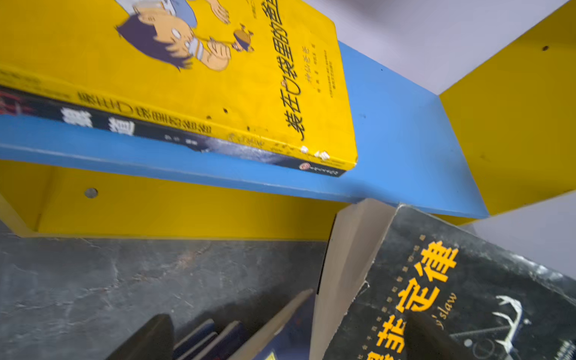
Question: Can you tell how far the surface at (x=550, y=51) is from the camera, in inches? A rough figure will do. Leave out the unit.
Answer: 13

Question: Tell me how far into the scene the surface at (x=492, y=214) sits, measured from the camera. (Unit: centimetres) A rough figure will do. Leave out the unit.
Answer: 35

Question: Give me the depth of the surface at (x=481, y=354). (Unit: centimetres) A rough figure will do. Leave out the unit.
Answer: 20

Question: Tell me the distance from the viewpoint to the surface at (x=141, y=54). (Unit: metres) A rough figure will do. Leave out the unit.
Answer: 0.13

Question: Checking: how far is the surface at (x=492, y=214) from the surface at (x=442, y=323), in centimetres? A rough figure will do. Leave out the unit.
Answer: 24

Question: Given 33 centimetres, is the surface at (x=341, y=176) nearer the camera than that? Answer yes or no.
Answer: yes

